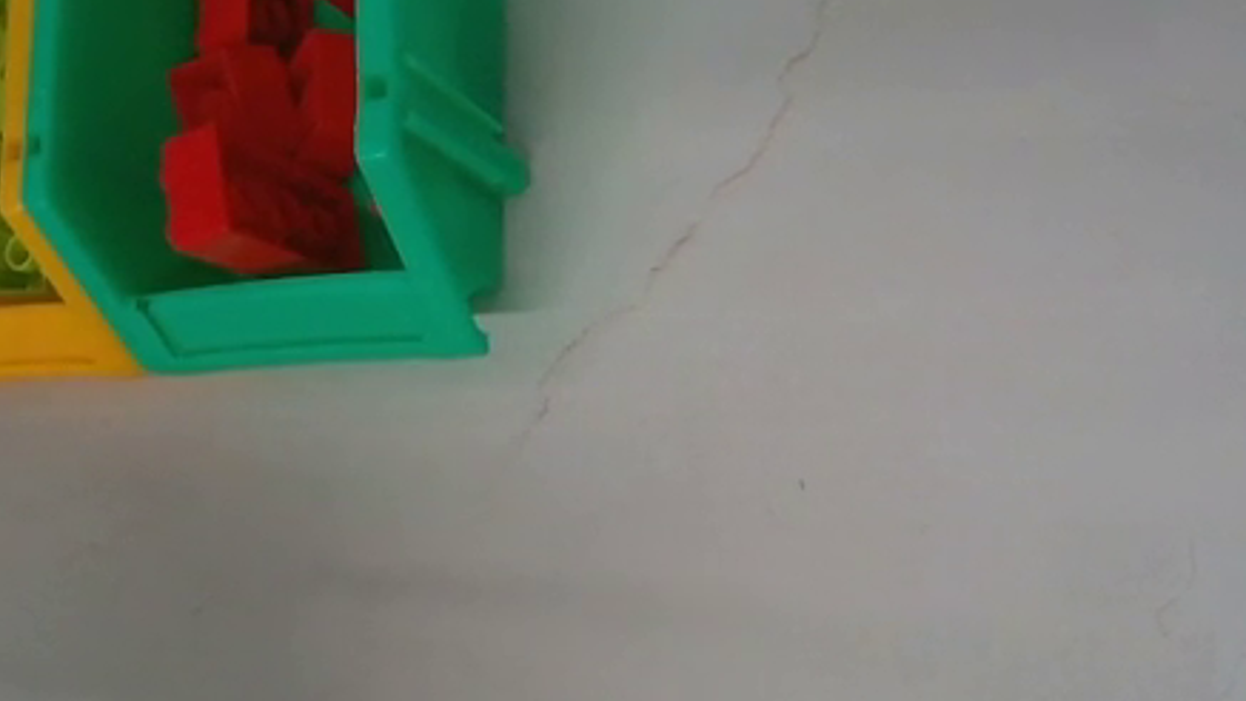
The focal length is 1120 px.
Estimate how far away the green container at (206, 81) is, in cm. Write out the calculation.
Physical span ≈ 13.1 cm
Opposite edges: (31, 78), (502, 87)
Apparent span = √((502 − 31)² + (87 − 78)²) = 471 px
Depth = focal length × physical span ÷ apparent span = 1120 × 13.1 ÷ 471 = 31.2 cm
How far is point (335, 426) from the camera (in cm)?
35.9
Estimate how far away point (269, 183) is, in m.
0.316
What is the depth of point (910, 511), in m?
0.287
